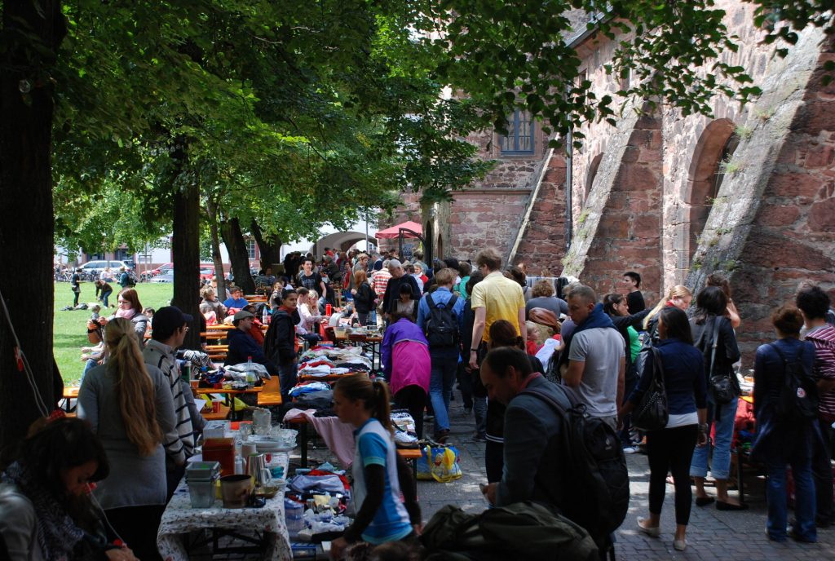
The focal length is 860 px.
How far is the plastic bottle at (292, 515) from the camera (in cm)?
568.4
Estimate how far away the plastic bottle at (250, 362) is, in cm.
906.2
